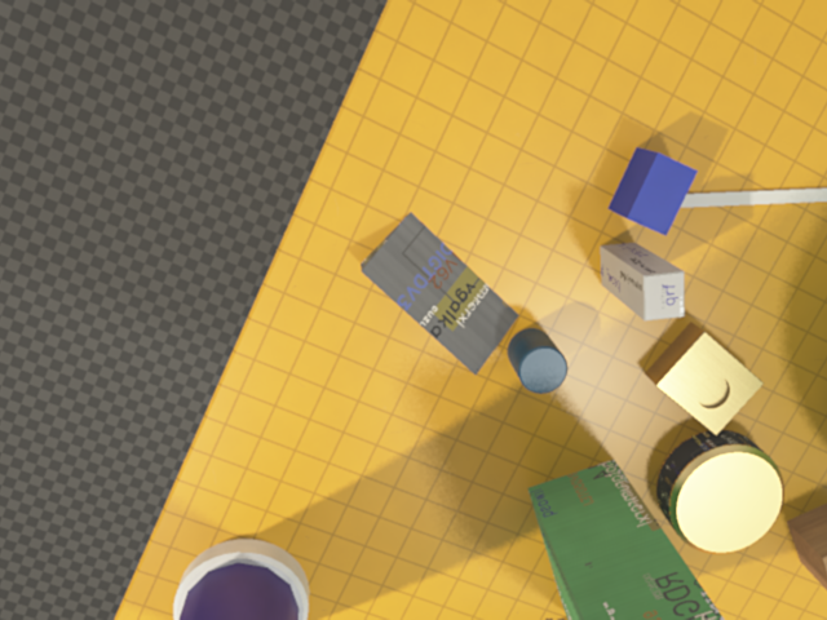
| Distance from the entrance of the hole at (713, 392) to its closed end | 0.4 cm |
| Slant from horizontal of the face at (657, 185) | 0 degrees |
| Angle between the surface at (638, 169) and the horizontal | 90 degrees |
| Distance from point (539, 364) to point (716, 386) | 13.5 cm |
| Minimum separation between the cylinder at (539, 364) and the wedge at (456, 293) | 0.7 cm |
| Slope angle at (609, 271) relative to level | 90 degrees |
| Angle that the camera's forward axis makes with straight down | 16 degrees |
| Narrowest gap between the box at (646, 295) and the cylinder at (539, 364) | 4.9 cm |
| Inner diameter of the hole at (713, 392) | 2.4 cm |
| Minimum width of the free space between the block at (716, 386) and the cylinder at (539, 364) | 6.9 cm |
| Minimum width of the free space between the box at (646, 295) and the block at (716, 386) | 5.1 cm |
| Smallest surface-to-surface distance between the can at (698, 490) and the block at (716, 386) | 0.5 cm |
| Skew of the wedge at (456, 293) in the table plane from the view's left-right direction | 44 degrees |
